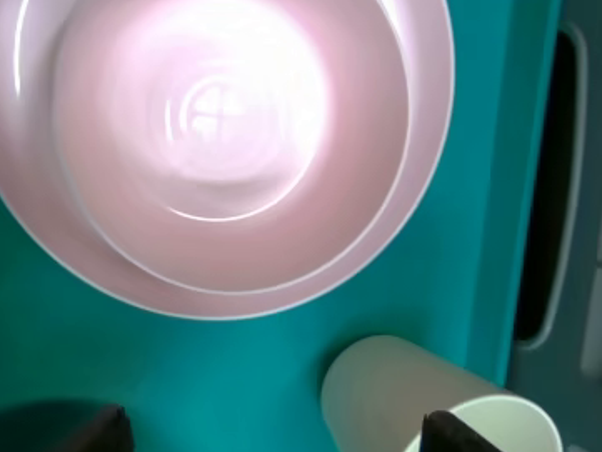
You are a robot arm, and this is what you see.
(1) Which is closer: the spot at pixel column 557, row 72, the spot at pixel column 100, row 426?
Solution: the spot at pixel column 100, row 426
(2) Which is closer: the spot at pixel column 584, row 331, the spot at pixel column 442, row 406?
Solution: the spot at pixel column 442, row 406
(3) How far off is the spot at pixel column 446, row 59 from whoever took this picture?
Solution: 22.5cm
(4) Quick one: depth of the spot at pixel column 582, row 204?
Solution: 24.6cm
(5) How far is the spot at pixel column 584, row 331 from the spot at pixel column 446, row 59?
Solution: 13.5cm
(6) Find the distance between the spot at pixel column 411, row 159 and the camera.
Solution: 23.1cm
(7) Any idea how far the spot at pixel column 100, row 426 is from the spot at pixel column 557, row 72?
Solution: 25.1cm
